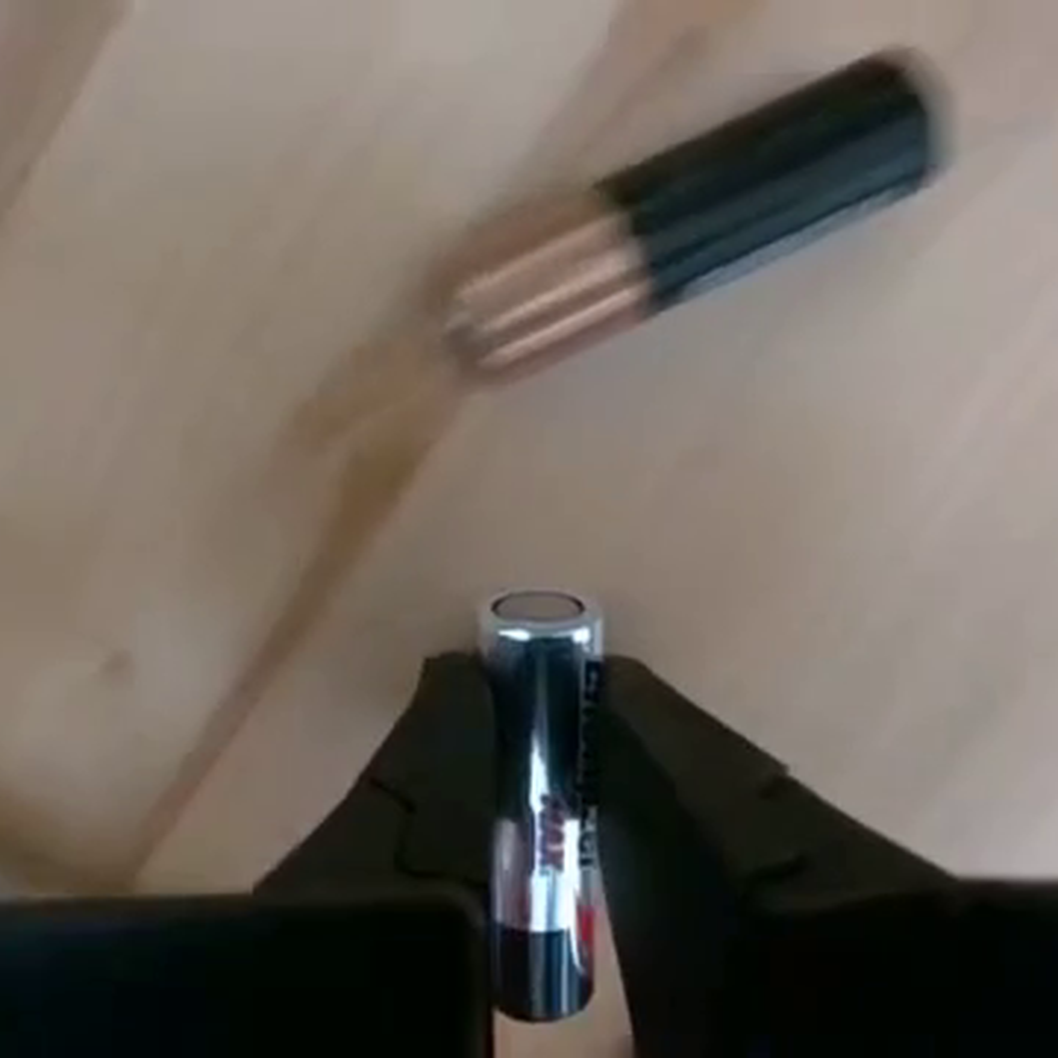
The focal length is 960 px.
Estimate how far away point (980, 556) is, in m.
0.11
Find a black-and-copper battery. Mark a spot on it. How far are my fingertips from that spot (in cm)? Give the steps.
Where the fingertips would meet: pixel (535, 695), depth ≈ 10.9 cm
Black-and-copper battery: pixel (601, 254), depth ≈ 8.2 cm
Forward = object depth - fingertip depth = 8.2 - 10.9 = -2.7 cm
Right of the fingertips ≈ 0.3 cm
Down from the fingertips ≈ -4.2 cm
Distance = √(forward² + right² + down²) = √((-2.7)² + 0.3² + (-4.2)²) = 5.0 cm
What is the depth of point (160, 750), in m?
0.10
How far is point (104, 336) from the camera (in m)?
0.09
